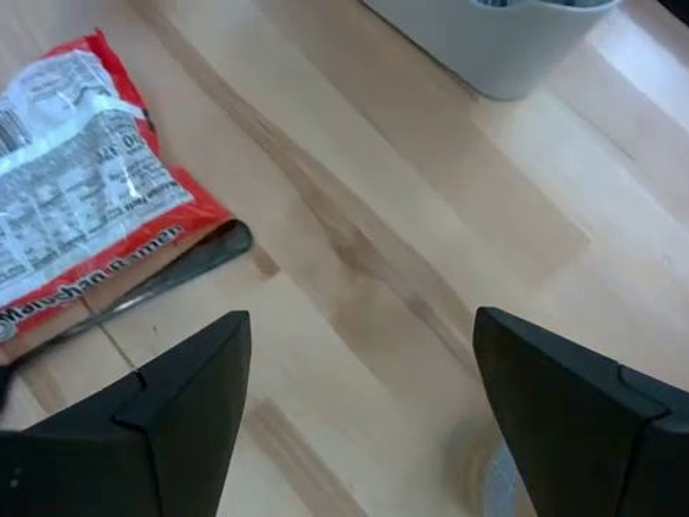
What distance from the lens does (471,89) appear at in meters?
0.265

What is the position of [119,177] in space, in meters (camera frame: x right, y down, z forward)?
(-0.104, -0.037, 0.212)

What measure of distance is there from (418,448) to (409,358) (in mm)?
42

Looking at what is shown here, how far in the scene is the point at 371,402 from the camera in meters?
0.227

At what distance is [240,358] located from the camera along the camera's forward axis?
0.307 ft

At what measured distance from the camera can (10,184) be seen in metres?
0.209

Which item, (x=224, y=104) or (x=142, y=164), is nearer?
(x=142, y=164)

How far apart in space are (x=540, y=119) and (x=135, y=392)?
0.259 meters

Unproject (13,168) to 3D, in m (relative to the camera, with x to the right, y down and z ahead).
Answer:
(-0.154, -0.042, 0.210)

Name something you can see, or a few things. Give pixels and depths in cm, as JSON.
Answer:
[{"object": "red-and-white printed snack bag", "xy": [30, 216], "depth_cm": 20.8}]

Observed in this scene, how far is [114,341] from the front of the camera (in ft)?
0.747

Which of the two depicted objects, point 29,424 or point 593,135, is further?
point 593,135

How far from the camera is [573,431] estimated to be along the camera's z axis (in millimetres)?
79

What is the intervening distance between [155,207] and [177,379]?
0.162m

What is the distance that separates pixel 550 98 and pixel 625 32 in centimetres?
6.6

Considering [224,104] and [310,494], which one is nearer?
[310,494]

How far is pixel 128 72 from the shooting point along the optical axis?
26.0 centimetres

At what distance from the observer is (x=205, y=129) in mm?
254
